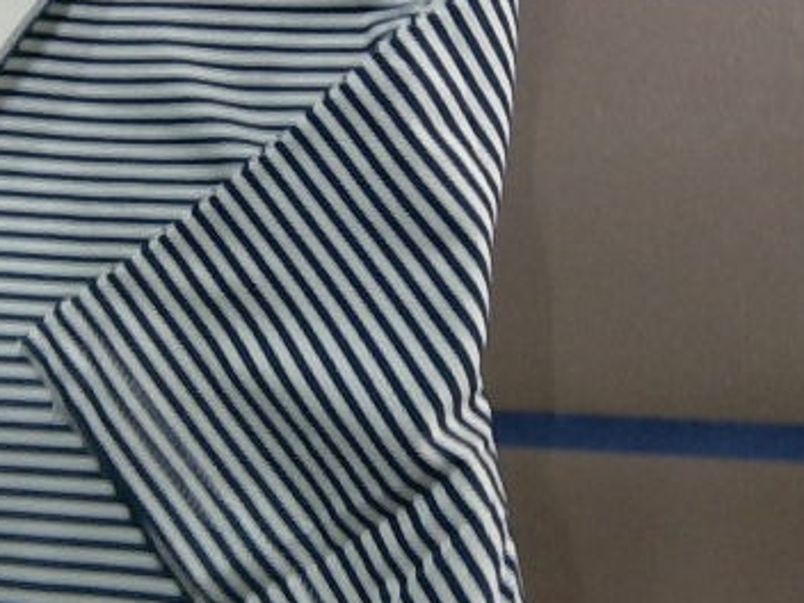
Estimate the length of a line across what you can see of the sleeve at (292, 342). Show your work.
Actual span: about 12.8 cm
Edges: (30, 351), (482, 337)
Span in pixels = sqrt((482 - 30)^2 + (351 - 337)^2) = 452 px
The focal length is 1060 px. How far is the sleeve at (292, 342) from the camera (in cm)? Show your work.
Depth = focal length * actual span / span in pixels = 1060 * 12.8 / 452 = 30.0 cm
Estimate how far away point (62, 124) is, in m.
0.317
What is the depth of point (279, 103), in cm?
30.6
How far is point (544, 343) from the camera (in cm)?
28.6
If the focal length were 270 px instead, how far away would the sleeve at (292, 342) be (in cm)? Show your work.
Depth = focal length * actual span / span in pixels = 270 * 12.8 / 452 = 7.6 cm
